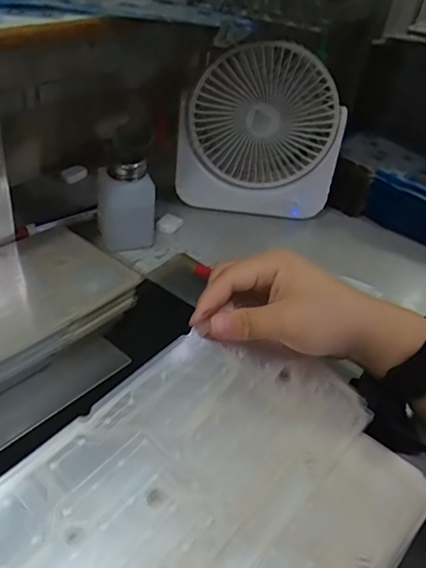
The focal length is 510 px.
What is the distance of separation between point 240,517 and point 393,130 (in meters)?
0.63

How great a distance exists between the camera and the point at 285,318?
13.70 inches

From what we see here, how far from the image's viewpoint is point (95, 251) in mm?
489

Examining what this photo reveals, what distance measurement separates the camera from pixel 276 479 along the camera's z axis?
0.31 m

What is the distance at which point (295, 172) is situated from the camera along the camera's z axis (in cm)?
61.8

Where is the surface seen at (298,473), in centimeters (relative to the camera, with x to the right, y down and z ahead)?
(5.4, 11.9, 31.9)

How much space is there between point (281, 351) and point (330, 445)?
74 millimetres

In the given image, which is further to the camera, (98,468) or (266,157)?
(266,157)

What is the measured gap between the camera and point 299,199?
634 millimetres

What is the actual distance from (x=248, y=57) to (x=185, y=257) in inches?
8.69

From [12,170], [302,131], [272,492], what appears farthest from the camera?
[12,170]

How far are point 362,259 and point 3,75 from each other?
475 mm

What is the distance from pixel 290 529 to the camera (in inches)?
11.42

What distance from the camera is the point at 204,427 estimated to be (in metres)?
0.32

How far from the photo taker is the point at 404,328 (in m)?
0.35

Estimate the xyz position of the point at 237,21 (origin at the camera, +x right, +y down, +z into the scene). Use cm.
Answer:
(1.8, -18.9, 36.4)

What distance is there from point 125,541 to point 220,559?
5.1cm

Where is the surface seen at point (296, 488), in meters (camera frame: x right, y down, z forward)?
(0.051, 0.126, 0.311)

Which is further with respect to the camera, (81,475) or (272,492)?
(272,492)

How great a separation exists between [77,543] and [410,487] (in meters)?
0.21

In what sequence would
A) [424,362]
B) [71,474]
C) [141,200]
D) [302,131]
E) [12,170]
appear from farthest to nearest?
[12,170] → [302,131] → [141,200] → [424,362] → [71,474]

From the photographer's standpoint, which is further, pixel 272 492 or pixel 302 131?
pixel 302 131

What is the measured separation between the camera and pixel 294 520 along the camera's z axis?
295 millimetres
